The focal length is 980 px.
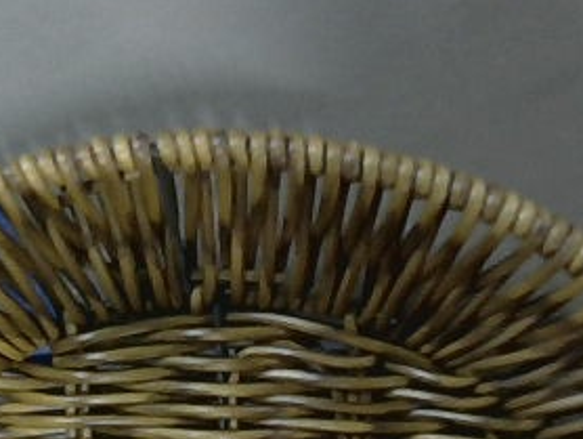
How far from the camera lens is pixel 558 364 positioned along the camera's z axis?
0.20 metres

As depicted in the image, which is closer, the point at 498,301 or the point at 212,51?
the point at 498,301

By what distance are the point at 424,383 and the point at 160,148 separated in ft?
0.27

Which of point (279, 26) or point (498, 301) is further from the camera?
point (279, 26)

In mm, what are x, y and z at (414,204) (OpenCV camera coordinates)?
(24, -3, 189)

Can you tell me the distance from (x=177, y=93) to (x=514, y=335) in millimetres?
90

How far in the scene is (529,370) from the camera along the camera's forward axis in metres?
0.21

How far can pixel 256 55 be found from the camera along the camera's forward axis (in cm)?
22.0

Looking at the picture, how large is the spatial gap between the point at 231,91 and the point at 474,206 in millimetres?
66

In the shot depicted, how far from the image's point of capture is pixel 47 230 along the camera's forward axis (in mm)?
191

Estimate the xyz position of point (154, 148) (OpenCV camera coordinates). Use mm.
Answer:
(-25, -13, 183)

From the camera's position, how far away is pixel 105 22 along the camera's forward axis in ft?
0.72

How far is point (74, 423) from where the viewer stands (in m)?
0.22

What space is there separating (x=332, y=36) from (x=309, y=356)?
0.229 feet

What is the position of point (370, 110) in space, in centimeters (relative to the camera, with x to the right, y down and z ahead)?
(1.7, -2.4, 22.0)

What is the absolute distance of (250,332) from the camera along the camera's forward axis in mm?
215

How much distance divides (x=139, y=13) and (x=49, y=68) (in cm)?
2.3

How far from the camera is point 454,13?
21.8 centimetres

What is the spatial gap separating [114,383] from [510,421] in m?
0.09

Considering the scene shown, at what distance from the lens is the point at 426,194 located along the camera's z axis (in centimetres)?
18.2
